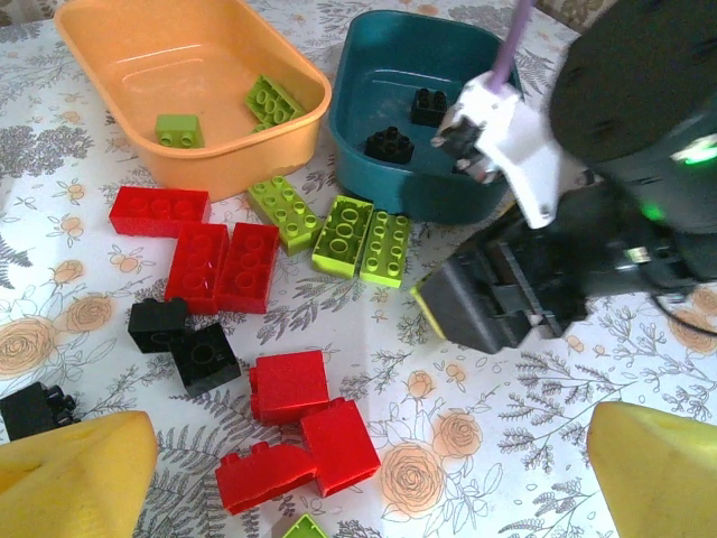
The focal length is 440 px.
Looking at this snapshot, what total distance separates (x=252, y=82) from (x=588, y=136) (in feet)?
1.300

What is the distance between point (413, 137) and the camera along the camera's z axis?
17.02 inches

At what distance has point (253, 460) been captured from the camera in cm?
22.0

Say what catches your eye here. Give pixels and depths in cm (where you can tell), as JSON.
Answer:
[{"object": "thin purple cable", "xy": [518, 27]}, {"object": "green light", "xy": [653, 212], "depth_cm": 14.4}]

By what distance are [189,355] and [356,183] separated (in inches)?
6.78

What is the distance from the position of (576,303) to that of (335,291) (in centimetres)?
16.3

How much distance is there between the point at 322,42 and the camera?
1.710 ft

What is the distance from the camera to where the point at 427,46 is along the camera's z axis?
47.0 cm

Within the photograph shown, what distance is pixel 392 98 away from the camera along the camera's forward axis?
1.527 ft

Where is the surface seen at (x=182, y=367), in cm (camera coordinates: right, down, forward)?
(-10.4, 5.6, 25.1)

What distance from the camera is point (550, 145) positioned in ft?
0.709

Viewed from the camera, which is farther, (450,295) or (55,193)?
(55,193)

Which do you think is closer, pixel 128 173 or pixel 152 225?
pixel 152 225

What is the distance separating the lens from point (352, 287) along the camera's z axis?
325 mm

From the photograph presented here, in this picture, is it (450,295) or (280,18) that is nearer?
(450,295)

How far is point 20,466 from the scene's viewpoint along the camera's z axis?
0.072 m

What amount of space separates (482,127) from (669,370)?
24.5cm

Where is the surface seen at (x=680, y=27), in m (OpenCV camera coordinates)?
(0.082, -0.062, 0.112)
